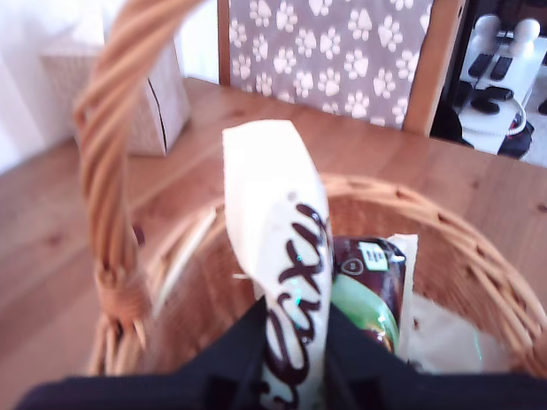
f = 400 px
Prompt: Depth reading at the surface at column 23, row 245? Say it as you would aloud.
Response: fourteen inches

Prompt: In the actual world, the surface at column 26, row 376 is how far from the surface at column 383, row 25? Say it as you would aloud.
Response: eighteen inches

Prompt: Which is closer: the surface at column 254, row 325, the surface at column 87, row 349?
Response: the surface at column 254, row 325

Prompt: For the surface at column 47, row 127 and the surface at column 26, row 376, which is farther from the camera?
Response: the surface at column 47, row 127

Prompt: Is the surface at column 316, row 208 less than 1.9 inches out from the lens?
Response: no

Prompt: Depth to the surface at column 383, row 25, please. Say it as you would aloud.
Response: eighteen inches

